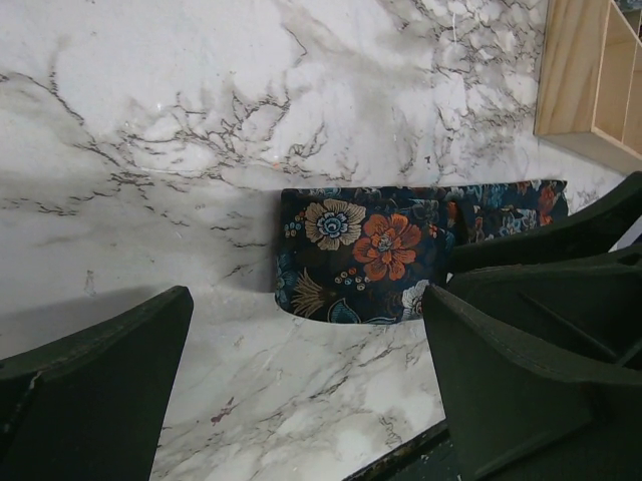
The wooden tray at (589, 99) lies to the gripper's right.
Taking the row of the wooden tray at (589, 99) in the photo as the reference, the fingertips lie below it.
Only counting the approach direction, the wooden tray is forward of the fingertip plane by 23.8 centimetres.
